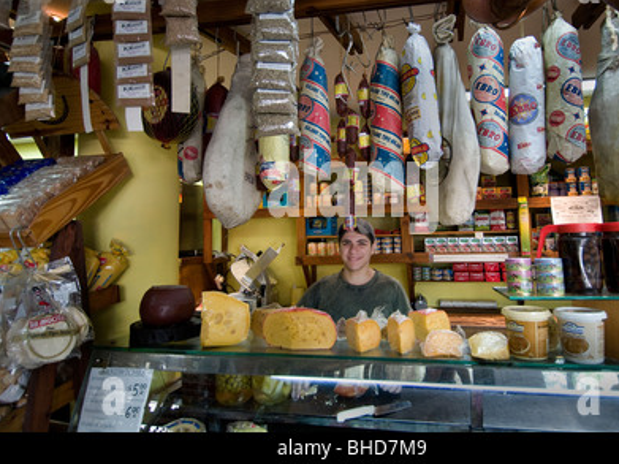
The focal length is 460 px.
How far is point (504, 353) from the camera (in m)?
1.108
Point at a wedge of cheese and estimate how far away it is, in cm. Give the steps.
Location: (300, 330)
Edge pixels: (263, 328), (336, 333)
Apparent size = √((336 − 263)² + (333 − 328)²) = 73 px
Actual size ≈ 19.5 cm
Depth = focal length × actual size ÷ apparent size = 460 × 19.5 ÷ 73 = 122.9 cm
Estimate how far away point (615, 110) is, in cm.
139.8
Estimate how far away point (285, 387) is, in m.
1.289
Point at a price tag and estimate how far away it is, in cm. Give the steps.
Location: (114, 399)
Edge pixels: (83, 431), (146, 369)
Apparent size = √((146 − 83)² + (431 − 369)²) = 88 px
Actual size ≈ 23.4 cm
Depth = focal length × actual size ÷ apparent size = 460 × 23.4 ÷ 88 = 122.3 cm
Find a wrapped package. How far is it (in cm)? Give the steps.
Location: (455, 132)
Edge pixels: (445, 18), (463, 222)
Apparent size = √((463 − 445)² + (222 − 18)²) = 205 px
Actual size ≈ 68.6 cm
Depth = focal length × actual size ÷ apparent size = 460 × 68.6 ÷ 205 = 153.9 cm
